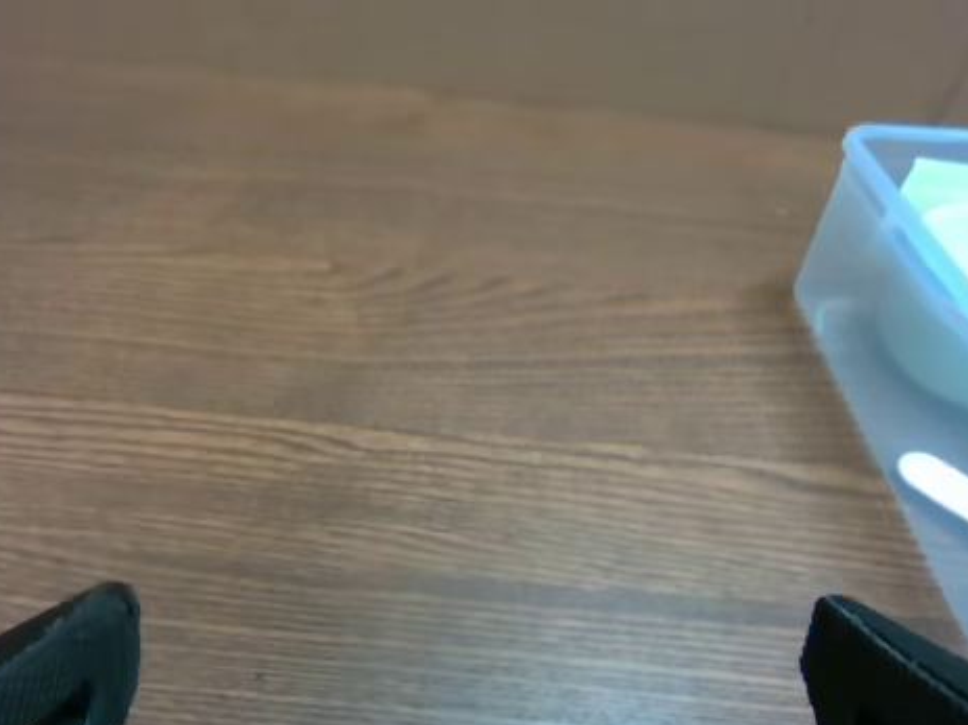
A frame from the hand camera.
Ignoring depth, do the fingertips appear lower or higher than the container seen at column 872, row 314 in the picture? lower
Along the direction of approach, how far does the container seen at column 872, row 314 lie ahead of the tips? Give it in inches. 9.2 inches
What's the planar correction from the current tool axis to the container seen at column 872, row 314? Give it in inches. right 7.5 inches, down 1.7 inches
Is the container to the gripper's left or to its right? right
